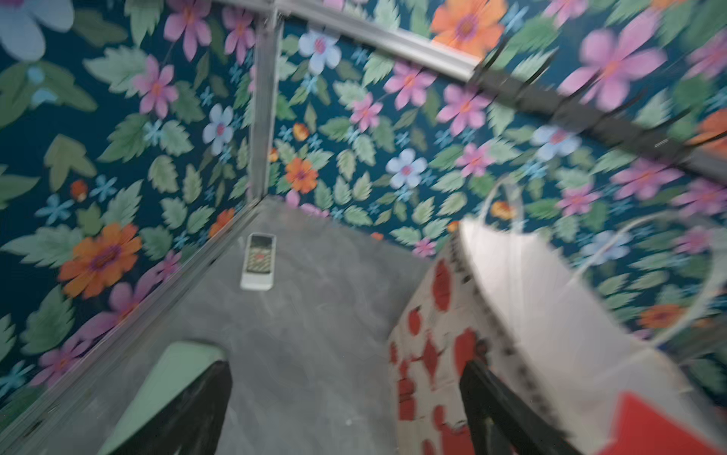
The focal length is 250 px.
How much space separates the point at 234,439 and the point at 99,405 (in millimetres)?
156

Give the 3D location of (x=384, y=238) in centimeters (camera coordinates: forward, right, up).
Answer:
(70.2, 9.9, -2.0)

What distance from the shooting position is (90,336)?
354 mm

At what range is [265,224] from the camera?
0.58 meters

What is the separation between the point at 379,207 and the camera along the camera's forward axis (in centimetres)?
66.4

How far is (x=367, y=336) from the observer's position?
1.451ft

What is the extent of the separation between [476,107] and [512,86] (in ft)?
0.21

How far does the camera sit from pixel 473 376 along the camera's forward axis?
0.278 ft

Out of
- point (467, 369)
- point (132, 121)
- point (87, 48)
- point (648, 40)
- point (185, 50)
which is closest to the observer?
point (467, 369)

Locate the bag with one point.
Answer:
(531, 315)

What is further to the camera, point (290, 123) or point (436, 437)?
point (290, 123)

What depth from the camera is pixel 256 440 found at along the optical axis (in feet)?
0.99

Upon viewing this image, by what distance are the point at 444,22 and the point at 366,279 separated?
466 millimetres

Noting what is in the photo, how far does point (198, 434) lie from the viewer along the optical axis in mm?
76

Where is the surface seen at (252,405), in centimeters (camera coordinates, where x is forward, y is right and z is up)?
(32.5, -12.3, -20.9)

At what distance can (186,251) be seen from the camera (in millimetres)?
509

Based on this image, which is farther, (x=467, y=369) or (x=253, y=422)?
(x=253, y=422)

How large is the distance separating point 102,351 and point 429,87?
2.190 feet
